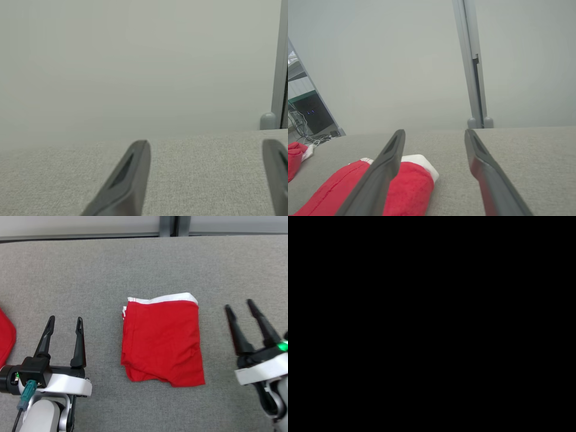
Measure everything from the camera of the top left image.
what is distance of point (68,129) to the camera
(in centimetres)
Depth: 77.6 cm.
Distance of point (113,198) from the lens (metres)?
Point (113,198) sits about 0.077 m away.
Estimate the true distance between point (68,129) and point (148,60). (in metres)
Roughly 0.278 m in a straight line.
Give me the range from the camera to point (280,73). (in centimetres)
Looks like 63.7 cm.
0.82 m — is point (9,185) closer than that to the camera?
Yes
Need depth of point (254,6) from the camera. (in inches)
Somewhere near 23.0 in.
